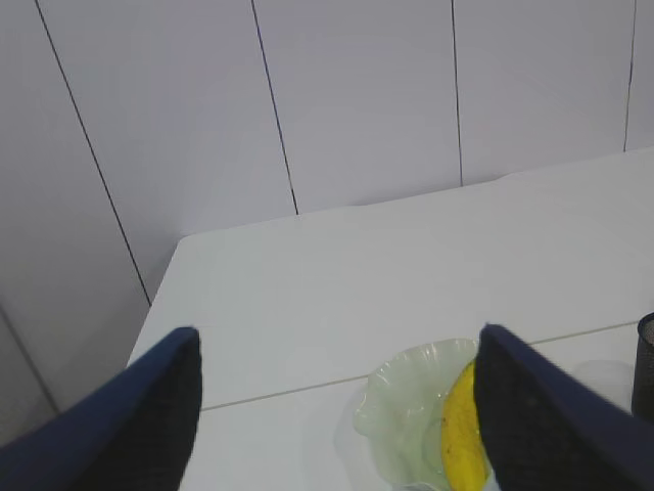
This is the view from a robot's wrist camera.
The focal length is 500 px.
1. To point the jaws dead-on at the banana, how much should they move horizontally and vertically in the gripper's frame?
1) 119 millimetres right, then 282 millimetres up
2) 119 millimetres left, then 282 millimetres down
3) 119 millimetres left, then 282 millimetres up
4) 119 millimetres right, then 282 millimetres down
4
2. How far forward of the tool tip is the banana, along the tool axis?
1) 261 millimetres
2) 136 millimetres
1
